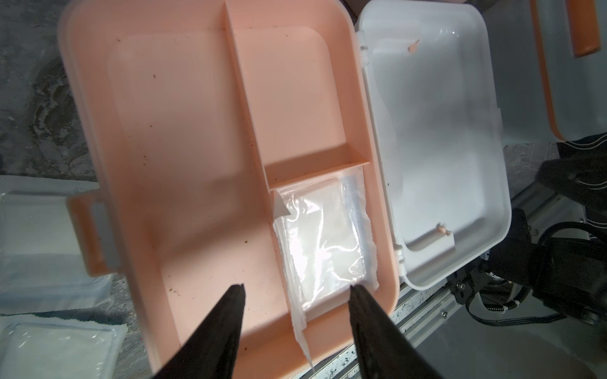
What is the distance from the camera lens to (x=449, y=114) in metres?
0.21

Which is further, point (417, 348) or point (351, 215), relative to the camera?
point (417, 348)

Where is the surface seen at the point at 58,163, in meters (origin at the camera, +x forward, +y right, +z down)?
(0.198, -0.225, -0.014)

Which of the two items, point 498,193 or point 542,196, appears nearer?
point 498,193

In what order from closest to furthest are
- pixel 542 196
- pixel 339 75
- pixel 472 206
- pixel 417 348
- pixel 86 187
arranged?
pixel 339 75 < pixel 86 187 < pixel 472 206 < pixel 417 348 < pixel 542 196

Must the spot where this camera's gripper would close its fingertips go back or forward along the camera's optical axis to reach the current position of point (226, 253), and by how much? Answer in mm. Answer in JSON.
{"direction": "forward", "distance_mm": 50}

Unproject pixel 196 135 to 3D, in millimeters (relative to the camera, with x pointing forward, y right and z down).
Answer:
(134, -64, -27)

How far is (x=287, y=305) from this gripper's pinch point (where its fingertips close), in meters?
0.07

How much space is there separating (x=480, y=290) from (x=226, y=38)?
49.0cm

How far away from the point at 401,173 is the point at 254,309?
154 millimetres

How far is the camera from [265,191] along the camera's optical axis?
13.6cm

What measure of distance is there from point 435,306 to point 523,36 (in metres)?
0.35

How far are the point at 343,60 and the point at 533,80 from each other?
0.717 feet

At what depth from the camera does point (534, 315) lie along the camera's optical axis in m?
0.31

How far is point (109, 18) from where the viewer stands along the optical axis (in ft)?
0.35

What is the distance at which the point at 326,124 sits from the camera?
0.15 metres

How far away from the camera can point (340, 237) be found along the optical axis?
162 millimetres

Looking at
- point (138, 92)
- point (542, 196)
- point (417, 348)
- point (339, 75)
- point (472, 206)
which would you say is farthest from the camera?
point (542, 196)

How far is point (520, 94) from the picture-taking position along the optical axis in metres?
0.22

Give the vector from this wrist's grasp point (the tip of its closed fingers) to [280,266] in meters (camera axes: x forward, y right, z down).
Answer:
(0.056, -0.013, 0.007)

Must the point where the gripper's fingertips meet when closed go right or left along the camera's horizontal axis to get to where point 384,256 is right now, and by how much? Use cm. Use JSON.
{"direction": "right", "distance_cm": 6.6}

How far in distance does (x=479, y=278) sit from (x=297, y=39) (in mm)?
432

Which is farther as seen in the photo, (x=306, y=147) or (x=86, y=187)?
(x=86, y=187)

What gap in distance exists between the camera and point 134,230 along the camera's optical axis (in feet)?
0.38

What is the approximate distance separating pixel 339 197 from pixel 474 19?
21.2 cm

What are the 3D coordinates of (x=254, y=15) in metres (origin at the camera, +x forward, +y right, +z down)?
(0.131, -0.028, -0.095)

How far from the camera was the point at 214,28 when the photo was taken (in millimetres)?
132
